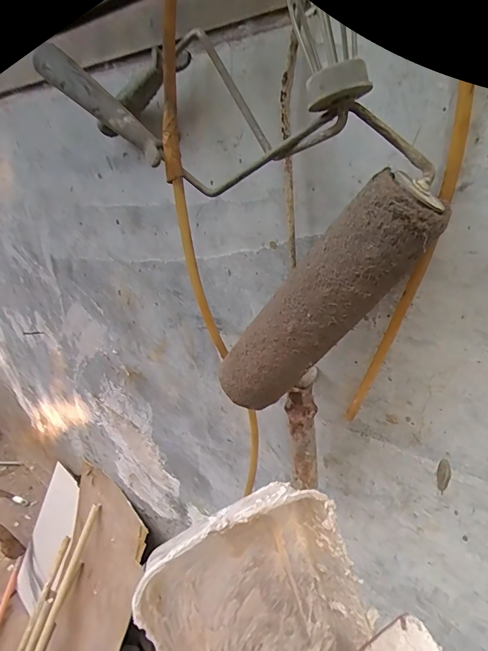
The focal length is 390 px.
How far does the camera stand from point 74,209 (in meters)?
0.614

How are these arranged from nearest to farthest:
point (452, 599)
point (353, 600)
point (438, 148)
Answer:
point (353, 600), point (438, 148), point (452, 599)

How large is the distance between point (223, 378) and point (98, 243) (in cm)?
37.1

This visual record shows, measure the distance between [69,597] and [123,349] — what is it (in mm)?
1005

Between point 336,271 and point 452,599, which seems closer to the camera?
point 336,271

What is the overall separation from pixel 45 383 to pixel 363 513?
106.0 cm

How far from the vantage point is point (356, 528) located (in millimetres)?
505

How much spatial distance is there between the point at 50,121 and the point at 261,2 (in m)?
0.380

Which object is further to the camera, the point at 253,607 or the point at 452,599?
the point at 452,599

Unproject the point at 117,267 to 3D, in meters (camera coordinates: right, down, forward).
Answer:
(-0.197, -0.090, 0.607)

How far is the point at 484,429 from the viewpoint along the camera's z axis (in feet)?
1.070

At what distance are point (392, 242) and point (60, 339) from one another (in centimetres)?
86.6

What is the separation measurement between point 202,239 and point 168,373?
279mm

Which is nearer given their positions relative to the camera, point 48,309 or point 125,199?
point 125,199

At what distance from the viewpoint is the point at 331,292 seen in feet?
0.887

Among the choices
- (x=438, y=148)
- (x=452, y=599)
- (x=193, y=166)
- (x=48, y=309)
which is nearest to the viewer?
(x=438, y=148)

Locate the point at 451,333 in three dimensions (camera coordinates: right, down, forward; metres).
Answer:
(0.163, 0.006, 0.306)

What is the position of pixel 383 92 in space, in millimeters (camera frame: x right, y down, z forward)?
(94, -156, 261)

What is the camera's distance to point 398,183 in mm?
236

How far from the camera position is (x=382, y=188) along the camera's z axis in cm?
23.8

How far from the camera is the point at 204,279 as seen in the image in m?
0.479

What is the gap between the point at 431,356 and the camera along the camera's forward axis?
326 millimetres

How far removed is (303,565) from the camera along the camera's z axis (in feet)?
0.834
